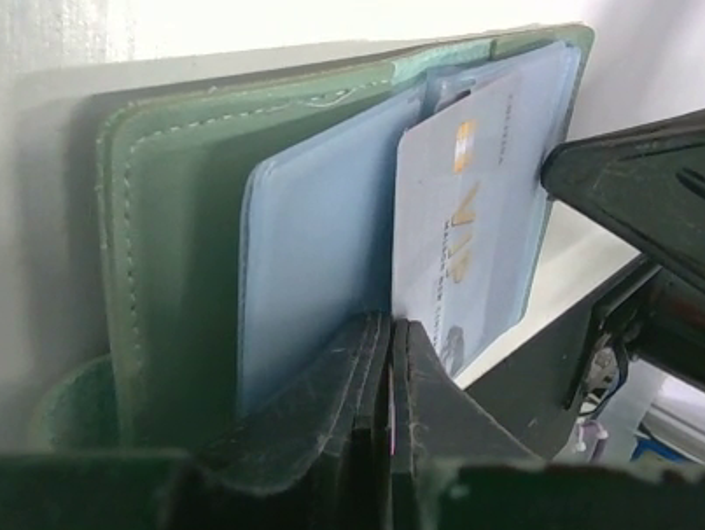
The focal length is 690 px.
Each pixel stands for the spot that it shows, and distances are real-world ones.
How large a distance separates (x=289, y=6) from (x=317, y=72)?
0.012 metres

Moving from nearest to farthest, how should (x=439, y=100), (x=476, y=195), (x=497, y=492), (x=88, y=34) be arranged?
(x=497, y=492)
(x=88, y=34)
(x=439, y=100)
(x=476, y=195)

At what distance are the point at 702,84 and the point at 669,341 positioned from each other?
0.512 ft

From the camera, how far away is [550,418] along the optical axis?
37.1 cm

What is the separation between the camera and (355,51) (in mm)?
123

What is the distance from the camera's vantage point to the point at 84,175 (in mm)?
94

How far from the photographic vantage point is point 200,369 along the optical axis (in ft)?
0.389

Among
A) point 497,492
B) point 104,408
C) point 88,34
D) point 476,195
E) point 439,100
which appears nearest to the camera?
point 497,492

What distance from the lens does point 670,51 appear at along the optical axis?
0.265m

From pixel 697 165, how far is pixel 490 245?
59mm

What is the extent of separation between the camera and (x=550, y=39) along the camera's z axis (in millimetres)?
174

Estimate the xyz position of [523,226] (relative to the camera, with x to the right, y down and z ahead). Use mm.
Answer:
(51, -12, 202)

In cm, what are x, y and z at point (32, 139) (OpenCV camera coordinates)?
(-3.9, -1.6, 8.7)

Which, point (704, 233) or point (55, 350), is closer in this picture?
point (55, 350)

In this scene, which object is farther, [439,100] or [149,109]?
[439,100]

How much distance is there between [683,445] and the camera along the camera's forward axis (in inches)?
29.16

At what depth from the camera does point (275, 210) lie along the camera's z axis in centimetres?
10.8

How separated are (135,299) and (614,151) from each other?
0.133 meters

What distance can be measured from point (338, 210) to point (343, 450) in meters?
0.056

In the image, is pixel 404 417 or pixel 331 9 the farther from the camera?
pixel 331 9

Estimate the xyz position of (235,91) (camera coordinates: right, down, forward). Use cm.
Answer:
(-1.7, -2.6, 10.3)

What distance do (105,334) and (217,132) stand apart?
0.119 feet

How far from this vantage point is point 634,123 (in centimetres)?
26.6
